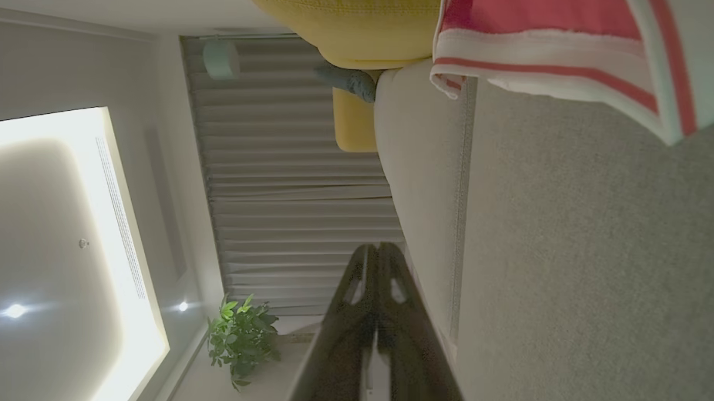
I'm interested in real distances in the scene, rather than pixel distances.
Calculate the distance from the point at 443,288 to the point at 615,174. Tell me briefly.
54.3 cm or so.
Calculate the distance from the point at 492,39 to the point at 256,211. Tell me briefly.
392.2 cm or so.
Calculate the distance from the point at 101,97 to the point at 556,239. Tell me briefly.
334.2 cm or so.
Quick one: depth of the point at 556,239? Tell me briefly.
Estimated at 21.8 cm.
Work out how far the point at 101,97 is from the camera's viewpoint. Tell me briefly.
About 282.2 cm from the camera.
